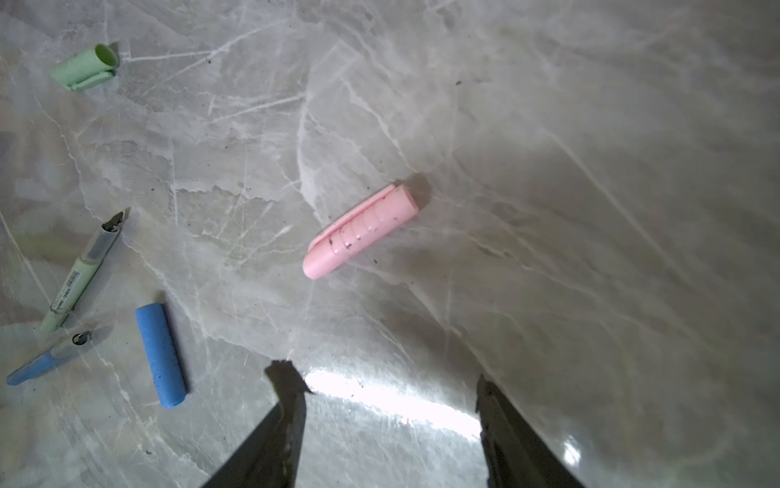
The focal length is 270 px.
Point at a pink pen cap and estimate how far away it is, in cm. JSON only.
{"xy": [388, 209], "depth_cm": 11.1}
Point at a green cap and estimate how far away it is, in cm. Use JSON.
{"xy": [85, 70], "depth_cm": 18.7}
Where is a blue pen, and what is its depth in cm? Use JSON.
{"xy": [63, 349], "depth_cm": 20.3}
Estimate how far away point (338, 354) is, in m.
0.132
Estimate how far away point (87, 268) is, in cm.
18.9
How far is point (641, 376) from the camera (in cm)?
9.3
